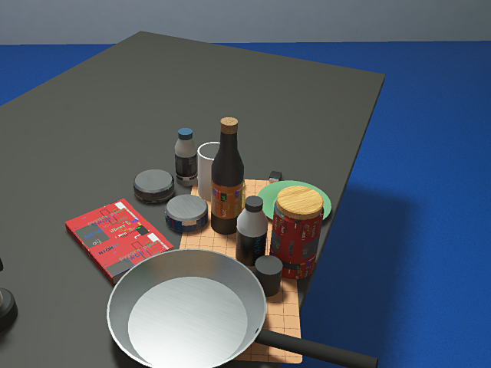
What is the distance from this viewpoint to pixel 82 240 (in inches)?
34.66

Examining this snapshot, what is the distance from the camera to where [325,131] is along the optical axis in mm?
1304

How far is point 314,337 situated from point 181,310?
3.001 feet

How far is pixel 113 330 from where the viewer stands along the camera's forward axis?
0.694 metres

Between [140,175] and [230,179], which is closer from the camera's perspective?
[230,179]

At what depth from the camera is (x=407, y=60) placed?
3.737m

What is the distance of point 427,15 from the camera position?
4.005 m

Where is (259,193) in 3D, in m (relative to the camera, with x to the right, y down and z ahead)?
(0.030, 0.020, 1.033)

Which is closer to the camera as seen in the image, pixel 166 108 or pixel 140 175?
pixel 140 175

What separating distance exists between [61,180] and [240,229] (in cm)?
47.1

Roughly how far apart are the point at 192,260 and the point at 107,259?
14.8cm

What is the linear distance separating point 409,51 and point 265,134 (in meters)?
3.054

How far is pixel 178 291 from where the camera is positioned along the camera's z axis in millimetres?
812

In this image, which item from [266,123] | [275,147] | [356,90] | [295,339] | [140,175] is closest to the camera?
[295,339]

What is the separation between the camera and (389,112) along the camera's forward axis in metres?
2.974

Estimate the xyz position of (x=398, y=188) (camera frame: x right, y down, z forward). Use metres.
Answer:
(0.726, 0.020, 2.307)

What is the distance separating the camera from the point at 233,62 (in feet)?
5.517
